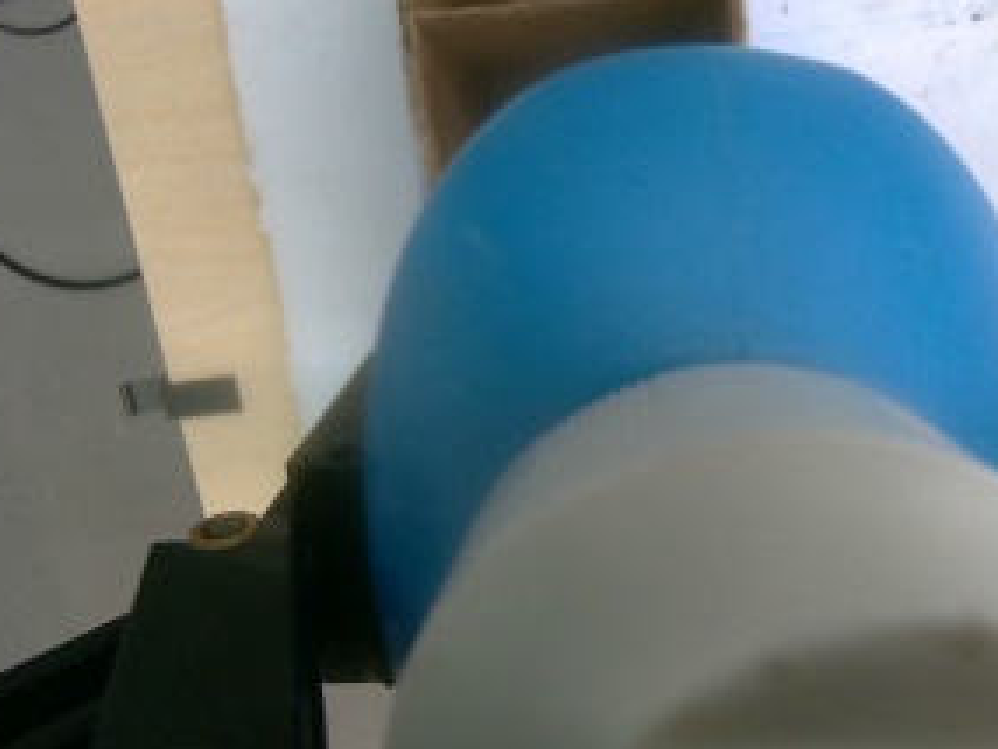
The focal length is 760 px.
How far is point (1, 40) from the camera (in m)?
0.898
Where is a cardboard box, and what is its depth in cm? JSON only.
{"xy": [520, 5], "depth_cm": 21.5}
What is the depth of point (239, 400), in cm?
41.8
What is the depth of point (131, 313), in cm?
95.8
